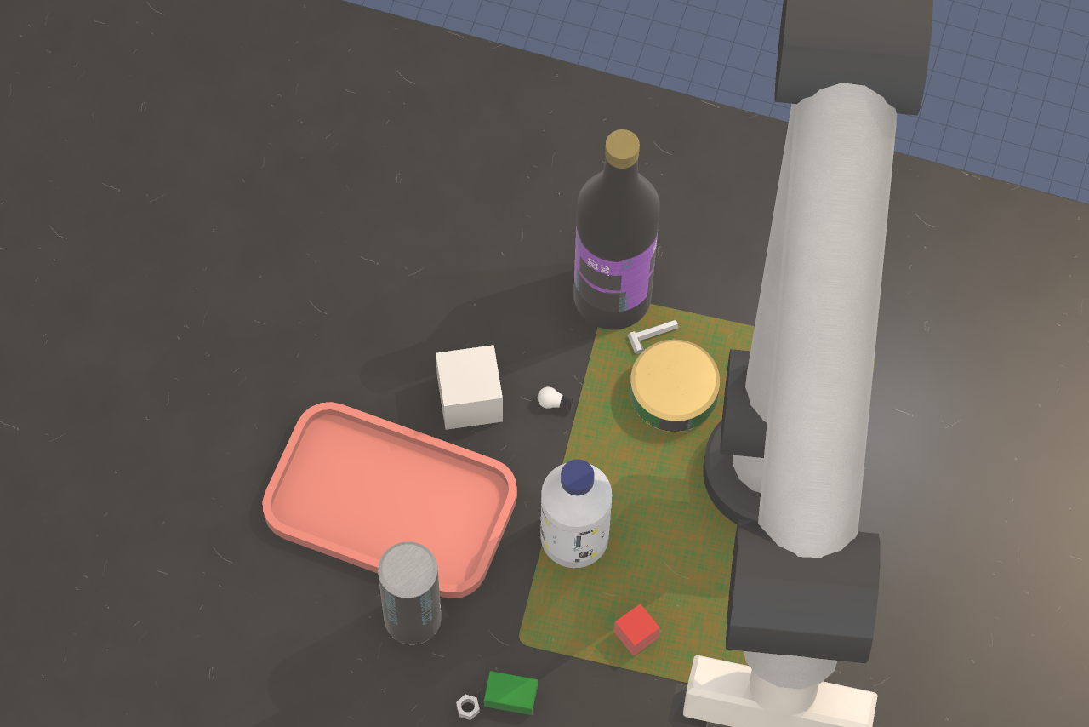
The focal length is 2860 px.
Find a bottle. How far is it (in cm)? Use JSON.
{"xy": [575, 513], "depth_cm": 256.6}
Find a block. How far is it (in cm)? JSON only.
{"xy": [510, 693], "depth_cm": 259.9}
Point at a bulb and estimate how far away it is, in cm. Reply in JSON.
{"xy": [554, 399], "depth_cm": 272.3}
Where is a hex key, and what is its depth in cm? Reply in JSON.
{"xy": [648, 334], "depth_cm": 276.2}
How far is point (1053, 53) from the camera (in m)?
3.639
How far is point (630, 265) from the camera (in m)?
2.649
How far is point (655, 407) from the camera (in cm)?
270.0
